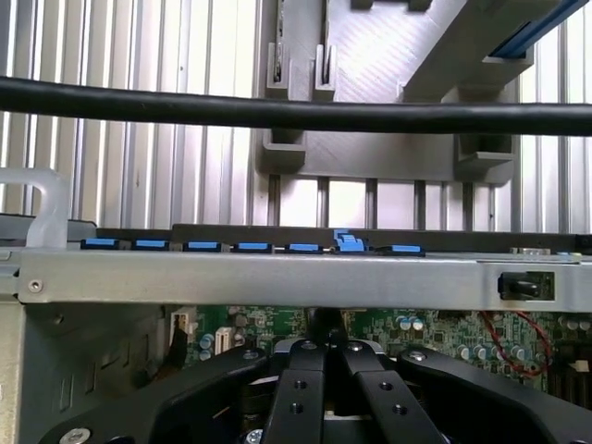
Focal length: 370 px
The spot at column 504, row 98 farther than the spot at column 254, row 301 by? Use cm. Answer in a sentence.
Behind the spot at column 254, row 301, at a greater camera distance, sits the spot at column 504, row 98, by 17.5 cm.
how far away is the spot at column 500, row 345 from the camera in this shot
Use cm. Answer in a sentence.
The spot at column 500, row 345 has a depth from the camera of 26.8 cm.
Which is at less depth: the spot at column 26, row 362 or the spot at column 104, row 175? Answer in a sentence.
Between the spot at column 26, row 362 and the spot at column 104, row 175, the one that comes first in depth is the spot at column 26, row 362.
How far is the spot at column 39, row 326 from me, looking through this camera? Use cm. Answer in a sentence.
The depth at the spot at column 39, row 326 is 13.0 cm.
Find the depth of the spot at column 74, row 411. Use cm. Answer in a sentence.
Looking through the camera, the spot at column 74, row 411 is about 15.6 cm away.
